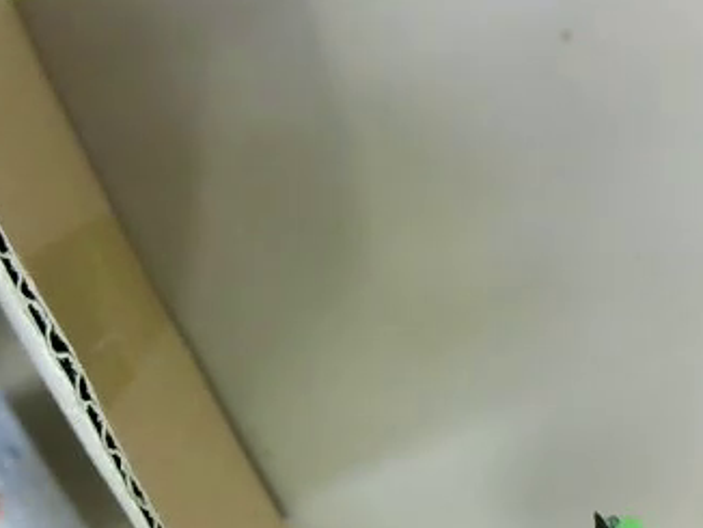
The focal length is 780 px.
Please verify whether the lens is less than 50cm from the spot at pixel x=343, y=350. (yes/no)
=> Yes
In this picture, how far from the camera is the spot at pixel x=343, y=421 in centimeters?
=> 31
distance the spot at pixel x=100, y=158 and the spot at pixel x=343, y=350
(in centimeters)
=> 12
